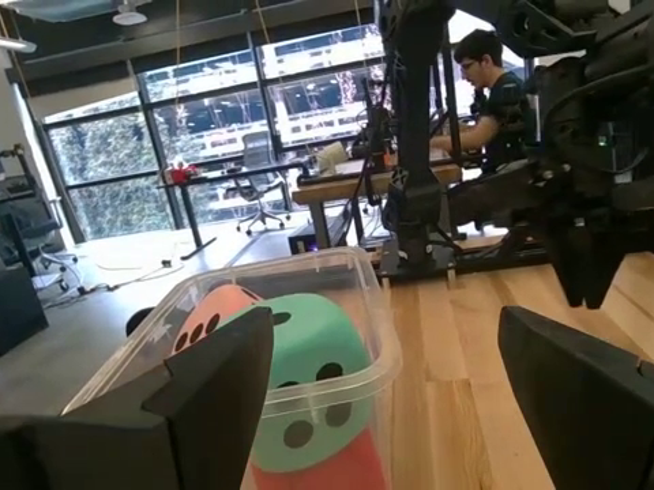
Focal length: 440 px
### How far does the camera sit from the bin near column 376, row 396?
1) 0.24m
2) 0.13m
1

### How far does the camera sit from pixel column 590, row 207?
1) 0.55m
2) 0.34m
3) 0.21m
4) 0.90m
2

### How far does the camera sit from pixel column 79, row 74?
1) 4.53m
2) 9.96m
1

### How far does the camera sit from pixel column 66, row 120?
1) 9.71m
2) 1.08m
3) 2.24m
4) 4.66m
4

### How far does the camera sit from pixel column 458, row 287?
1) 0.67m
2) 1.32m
1

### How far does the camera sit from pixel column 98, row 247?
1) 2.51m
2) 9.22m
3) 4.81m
3

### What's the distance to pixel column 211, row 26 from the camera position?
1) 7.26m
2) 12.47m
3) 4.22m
3

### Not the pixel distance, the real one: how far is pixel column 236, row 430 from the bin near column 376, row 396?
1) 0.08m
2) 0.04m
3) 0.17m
3

